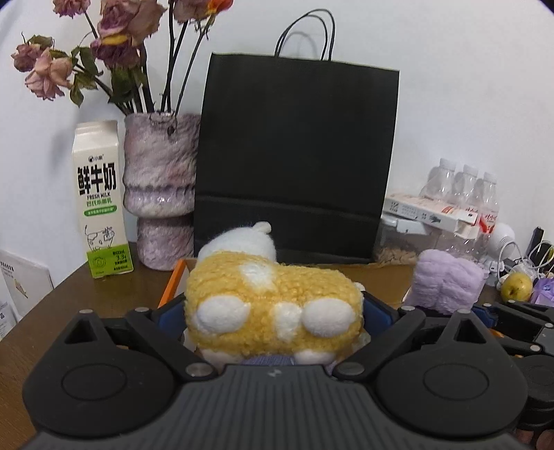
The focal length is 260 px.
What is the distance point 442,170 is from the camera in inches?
15.21

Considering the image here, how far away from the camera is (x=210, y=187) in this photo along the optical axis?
33.4 cm

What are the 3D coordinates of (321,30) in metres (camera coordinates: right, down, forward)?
(0.077, -0.340, 0.338)

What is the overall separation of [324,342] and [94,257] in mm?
366

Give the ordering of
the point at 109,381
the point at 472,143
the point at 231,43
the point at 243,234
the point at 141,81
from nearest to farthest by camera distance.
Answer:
the point at 109,381, the point at 243,234, the point at 141,81, the point at 231,43, the point at 472,143

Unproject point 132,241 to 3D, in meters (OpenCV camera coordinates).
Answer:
(-0.247, 0.019, 0.396)

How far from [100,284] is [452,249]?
61.0 cm

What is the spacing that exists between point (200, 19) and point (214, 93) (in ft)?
0.34

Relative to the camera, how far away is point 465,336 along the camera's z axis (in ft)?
0.24

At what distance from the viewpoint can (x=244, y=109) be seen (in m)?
0.30

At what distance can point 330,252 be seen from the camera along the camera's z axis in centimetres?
35.4

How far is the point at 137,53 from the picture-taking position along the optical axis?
219 mm

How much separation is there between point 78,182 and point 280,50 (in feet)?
1.23

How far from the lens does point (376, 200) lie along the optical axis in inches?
12.65

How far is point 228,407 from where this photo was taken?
0.04 meters

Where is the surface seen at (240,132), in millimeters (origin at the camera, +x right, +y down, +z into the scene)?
(-44, -125, 311)

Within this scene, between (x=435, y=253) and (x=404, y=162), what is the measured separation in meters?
0.31

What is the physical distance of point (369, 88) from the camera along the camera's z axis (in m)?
0.27

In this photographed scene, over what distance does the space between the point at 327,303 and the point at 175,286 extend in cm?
18.5

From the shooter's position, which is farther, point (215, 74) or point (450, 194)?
point (450, 194)

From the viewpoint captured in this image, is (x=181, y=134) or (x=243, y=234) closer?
(x=243, y=234)

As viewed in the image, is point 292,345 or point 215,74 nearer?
point 292,345

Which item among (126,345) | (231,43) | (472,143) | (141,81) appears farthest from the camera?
(472,143)
